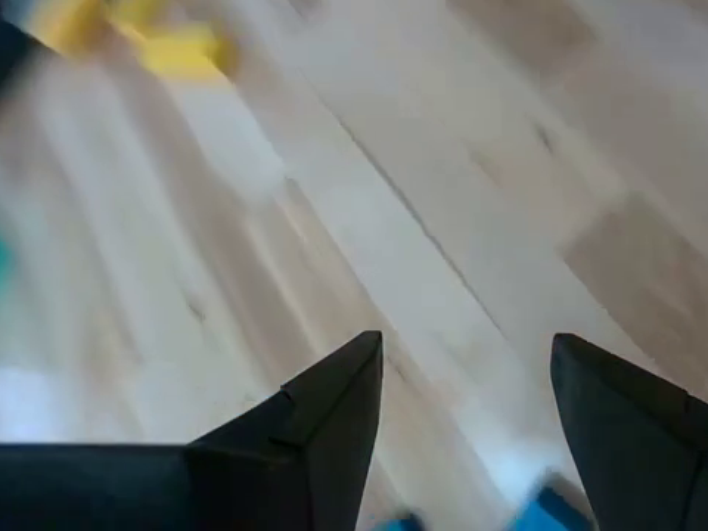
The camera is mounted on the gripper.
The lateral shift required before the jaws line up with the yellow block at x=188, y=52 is 17.8 centimetres left.
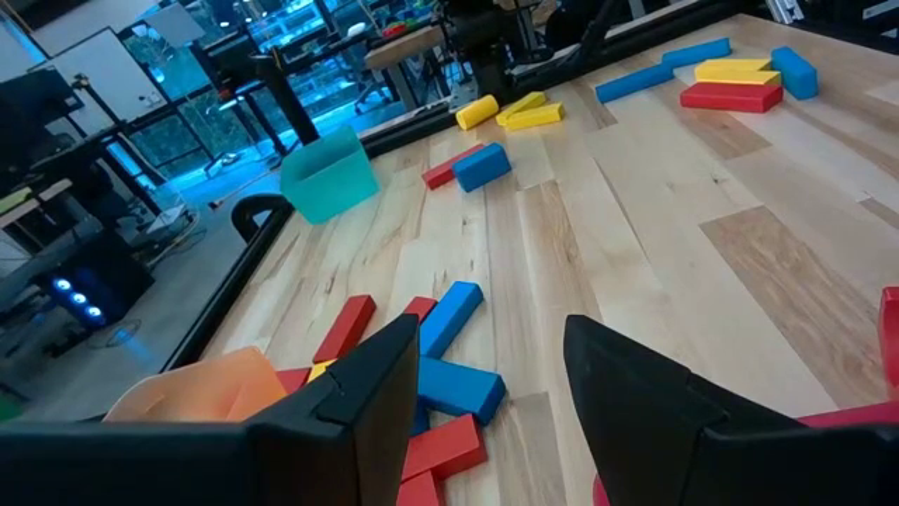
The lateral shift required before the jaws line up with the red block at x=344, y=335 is 10.3 centimetres left.
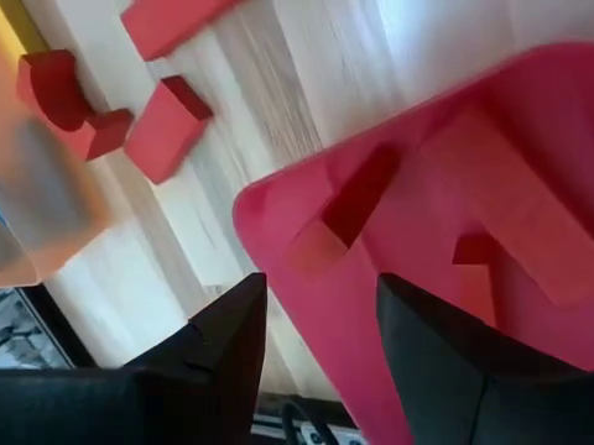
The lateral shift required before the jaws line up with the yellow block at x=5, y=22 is 17.6 centimetres left.
